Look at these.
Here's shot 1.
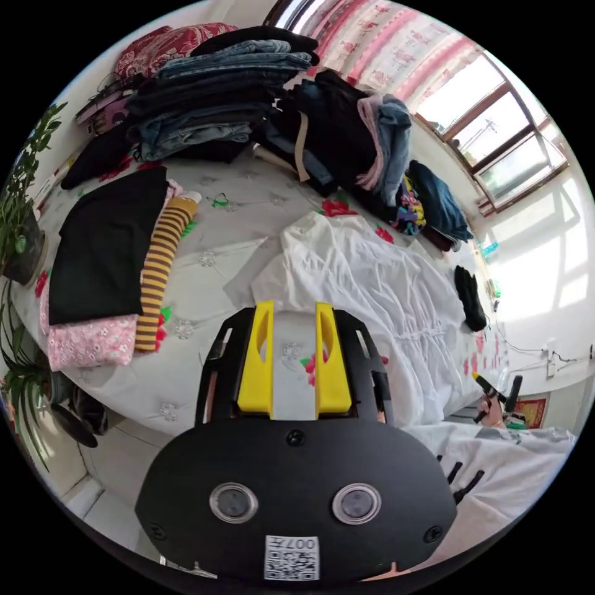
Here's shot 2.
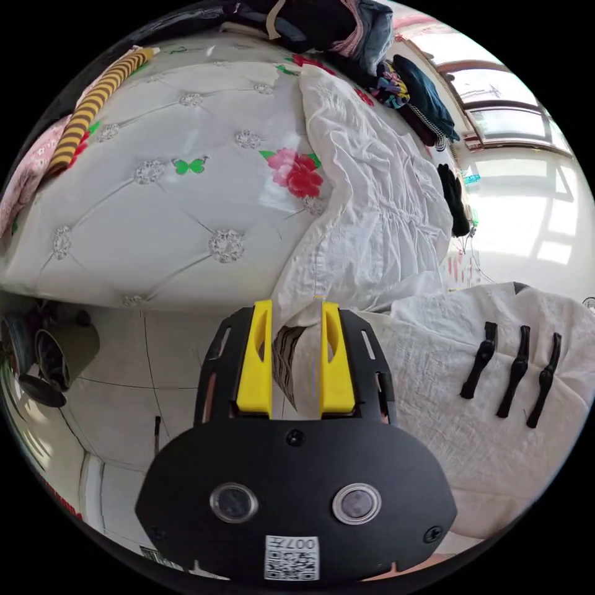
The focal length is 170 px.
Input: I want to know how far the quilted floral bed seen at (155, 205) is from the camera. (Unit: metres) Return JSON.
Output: {"result_m": 0.104}
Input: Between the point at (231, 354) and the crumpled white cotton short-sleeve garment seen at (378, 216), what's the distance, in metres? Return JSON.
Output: {"result_m": 0.263}
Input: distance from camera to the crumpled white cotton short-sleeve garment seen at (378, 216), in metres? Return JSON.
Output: {"result_m": 0.227}
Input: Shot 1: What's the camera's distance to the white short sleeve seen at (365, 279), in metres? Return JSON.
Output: {"result_m": 0.354}
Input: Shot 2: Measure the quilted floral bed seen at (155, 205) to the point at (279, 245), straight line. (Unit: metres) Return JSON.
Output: {"result_m": 0.124}
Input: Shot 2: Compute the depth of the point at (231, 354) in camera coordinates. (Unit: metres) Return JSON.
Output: {"result_m": 0.079}
